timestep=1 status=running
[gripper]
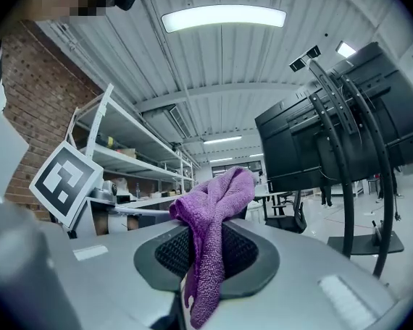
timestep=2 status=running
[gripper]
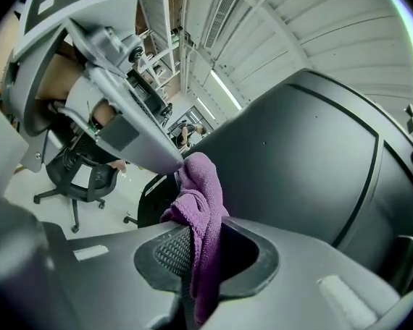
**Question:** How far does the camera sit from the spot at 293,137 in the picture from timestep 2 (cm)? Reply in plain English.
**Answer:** Estimated at 14cm.

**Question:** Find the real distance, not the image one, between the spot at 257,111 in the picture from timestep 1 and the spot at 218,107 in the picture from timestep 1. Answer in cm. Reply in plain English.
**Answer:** Somewhere around 110cm.

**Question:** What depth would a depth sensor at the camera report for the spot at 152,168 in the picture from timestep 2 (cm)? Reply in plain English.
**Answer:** Roughly 9cm.

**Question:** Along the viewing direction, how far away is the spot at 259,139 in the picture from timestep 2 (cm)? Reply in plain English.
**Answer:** About 17cm.

